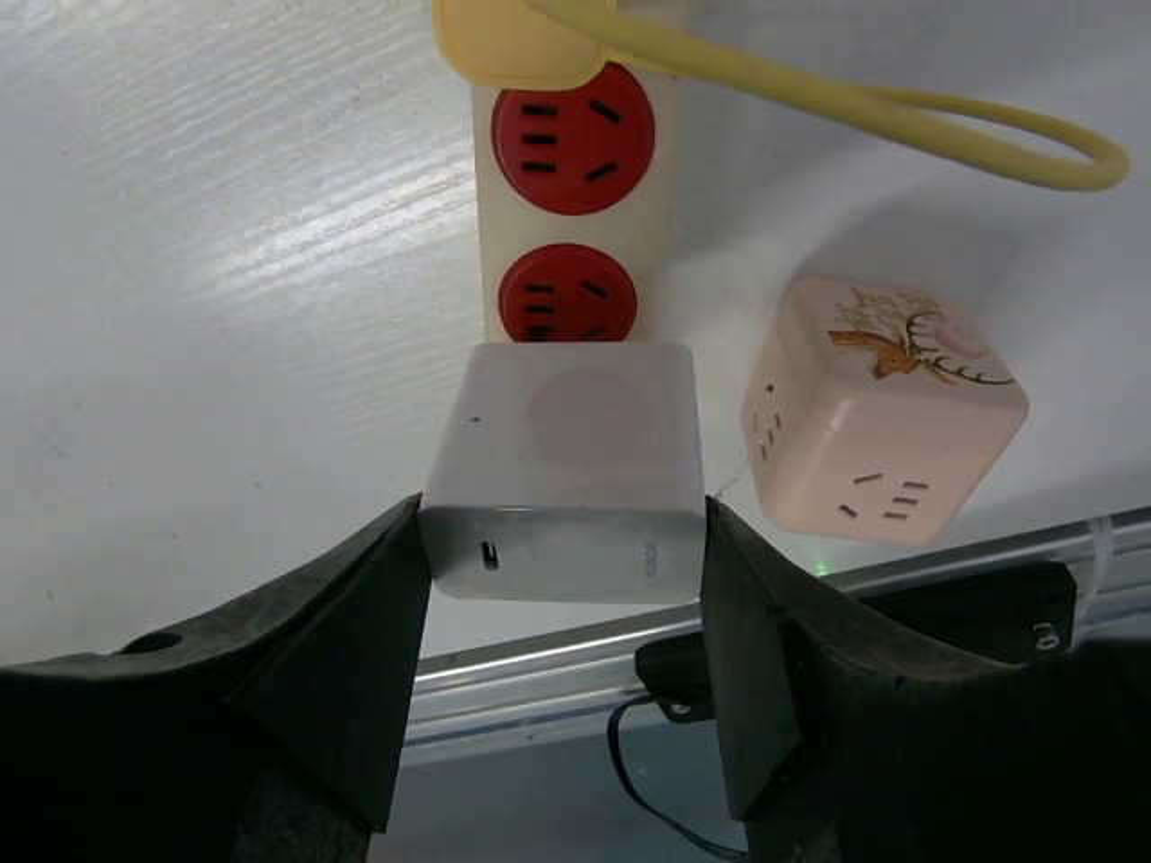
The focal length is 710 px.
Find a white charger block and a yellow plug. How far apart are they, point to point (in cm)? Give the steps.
White charger block: at (565, 493), depth ≈ 13.1 cm
Yellow plug: at (497, 44), depth ≈ 10.6 cm
Difference in the image plane ≈ 7.1 cm
Depth difference = 13.1 − 10.6 = 2.5 cm
Distance = √(difference in the image plane² + depth difference²) = √(7.1² + 2.5²) = 7.5 cm
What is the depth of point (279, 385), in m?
0.245
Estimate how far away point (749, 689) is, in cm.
9.5
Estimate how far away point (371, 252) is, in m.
0.211
